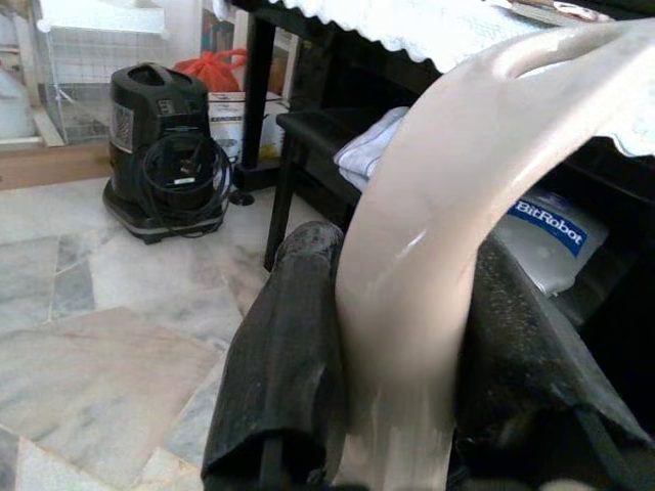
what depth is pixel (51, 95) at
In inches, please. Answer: 55
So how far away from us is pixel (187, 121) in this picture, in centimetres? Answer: 99
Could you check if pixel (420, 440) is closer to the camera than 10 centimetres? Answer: Yes.
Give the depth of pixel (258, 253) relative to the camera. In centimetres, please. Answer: 120
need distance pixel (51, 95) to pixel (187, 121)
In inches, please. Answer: 30
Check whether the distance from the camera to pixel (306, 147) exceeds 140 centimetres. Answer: No.
